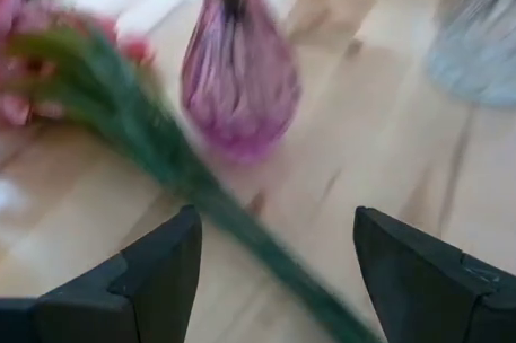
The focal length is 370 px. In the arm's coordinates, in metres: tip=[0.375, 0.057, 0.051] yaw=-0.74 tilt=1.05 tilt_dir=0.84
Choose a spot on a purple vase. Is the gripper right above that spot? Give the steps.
Purple vase: at (237, 76)
Spot straight below the gripper: (273, 290)
Gap right in the picture ≈ -0.013 m
Gap up in the picture ≈ 0.077 m
Picture right, in the arm's axes = (cos(yaw), sin(yaw)) = (cos(-0.74), sin(-0.74)) = (0.738, -0.674)
Picture up, in the arm's axes = (-sin(yaw), cos(yaw)) = (0.674, 0.738)
Move = gap right * picture right + gap up * picture up = -0.013 * (0.738, -0.674) + 0.077 * (0.674, 0.738) = (0.042, 0.066) m
Target = tip + move = (0.375, 0.057) + (0.042, 0.066) = (0.417, 0.123) m
Length of the move = sqrt(0.042^2 + 0.066^2) = 0.078 m
Lined up (within 0.02 m)? 0.078 >= 0.02, so no
